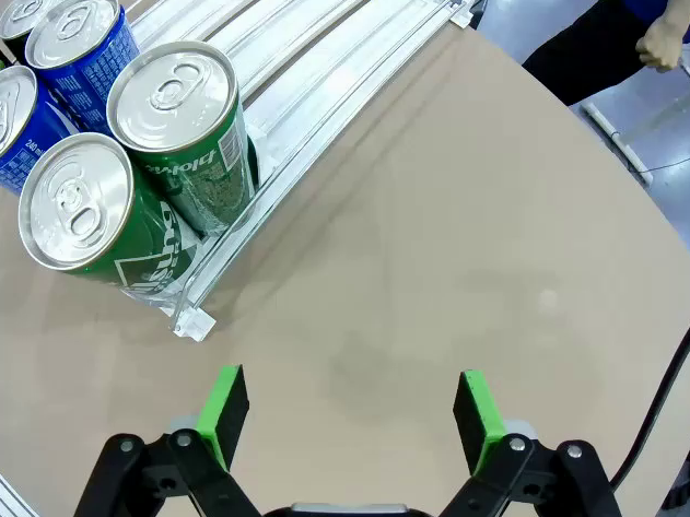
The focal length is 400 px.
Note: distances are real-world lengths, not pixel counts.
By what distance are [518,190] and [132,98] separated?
286mm

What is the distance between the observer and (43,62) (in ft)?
0.403

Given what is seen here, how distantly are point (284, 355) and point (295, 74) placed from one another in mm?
212

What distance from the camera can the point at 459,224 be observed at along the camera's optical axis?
28.9 centimetres

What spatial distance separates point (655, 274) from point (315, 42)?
0.398 metres

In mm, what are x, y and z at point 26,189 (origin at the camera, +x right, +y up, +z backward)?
(-120, 27, -113)

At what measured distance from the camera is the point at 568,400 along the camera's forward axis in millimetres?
279

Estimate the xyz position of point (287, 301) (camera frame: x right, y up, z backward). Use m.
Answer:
(-0.039, -0.028, -0.262)

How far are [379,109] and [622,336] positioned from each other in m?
0.297

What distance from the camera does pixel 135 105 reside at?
0.416 ft

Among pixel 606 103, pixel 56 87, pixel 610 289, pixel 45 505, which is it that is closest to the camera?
pixel 56 87

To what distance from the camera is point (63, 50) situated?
0.126 metres

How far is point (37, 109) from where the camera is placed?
0.123 metres

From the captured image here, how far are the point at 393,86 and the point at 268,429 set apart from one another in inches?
10.88

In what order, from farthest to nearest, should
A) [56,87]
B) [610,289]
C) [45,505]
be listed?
[610,289] → [45,505] → [56,87]

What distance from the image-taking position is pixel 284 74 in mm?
287

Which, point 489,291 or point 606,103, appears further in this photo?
point 606,103

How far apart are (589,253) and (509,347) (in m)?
0.121

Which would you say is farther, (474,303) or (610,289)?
(610,289)

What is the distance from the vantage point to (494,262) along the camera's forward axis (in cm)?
28.9

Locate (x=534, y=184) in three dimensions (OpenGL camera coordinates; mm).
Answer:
(161, 64, -308)

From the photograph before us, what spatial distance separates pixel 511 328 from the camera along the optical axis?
0.924ft

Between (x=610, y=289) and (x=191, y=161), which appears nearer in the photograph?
(x=191, y=161)
